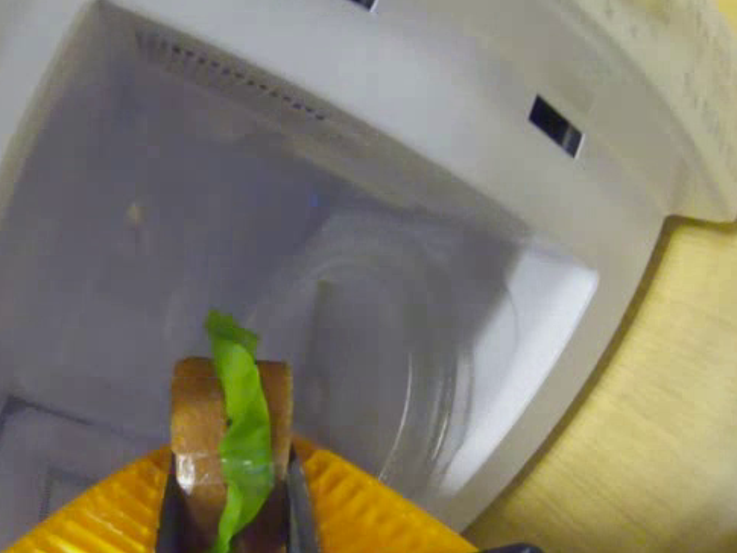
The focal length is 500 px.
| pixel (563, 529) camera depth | 17 cm. |
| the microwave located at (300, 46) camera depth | 9 cm. |
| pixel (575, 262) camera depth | 16 cm. |
